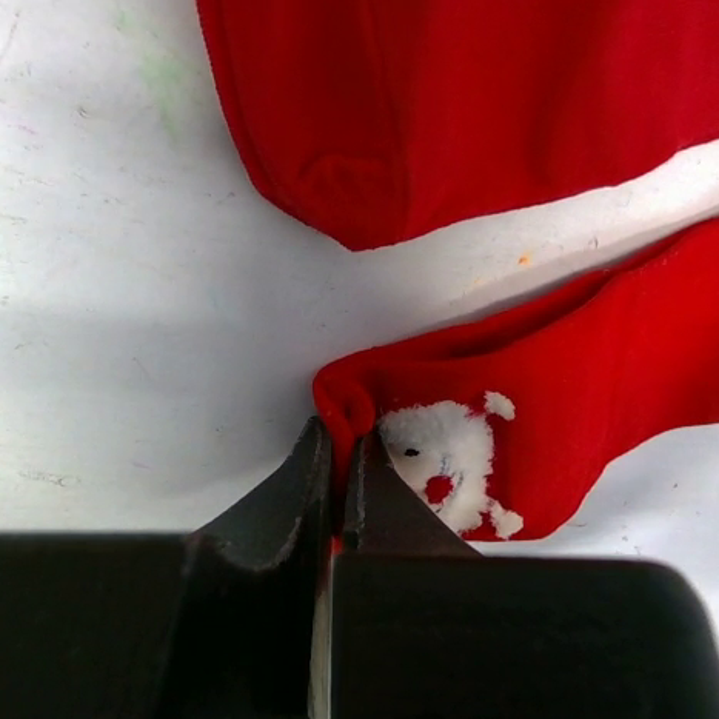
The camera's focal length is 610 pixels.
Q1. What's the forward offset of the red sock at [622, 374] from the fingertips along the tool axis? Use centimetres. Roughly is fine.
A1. 3cm.

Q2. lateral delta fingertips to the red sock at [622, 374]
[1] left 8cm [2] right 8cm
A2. 2

